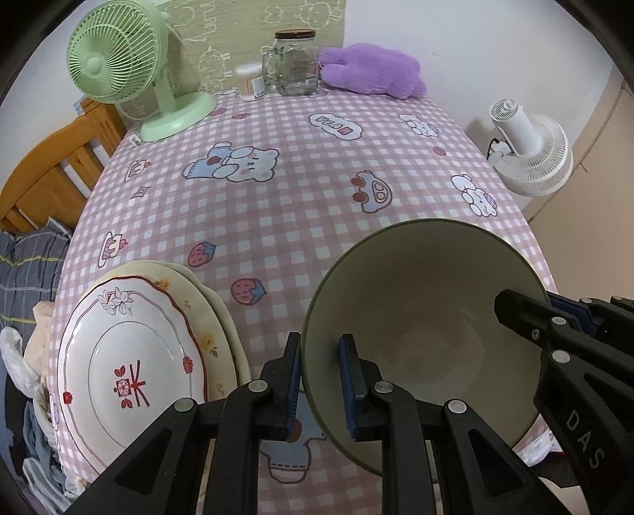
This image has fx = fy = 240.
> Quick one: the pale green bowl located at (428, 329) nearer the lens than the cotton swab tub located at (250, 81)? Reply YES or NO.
YES
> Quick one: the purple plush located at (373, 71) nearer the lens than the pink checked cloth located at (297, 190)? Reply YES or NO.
NO
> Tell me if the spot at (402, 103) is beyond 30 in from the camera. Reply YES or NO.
NO
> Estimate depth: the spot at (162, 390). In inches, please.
Maybe 5.7 in.
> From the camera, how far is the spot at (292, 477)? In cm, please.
Somewhere near 14.2 cm.
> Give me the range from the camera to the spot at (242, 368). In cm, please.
Estimated at 14.6 cm.
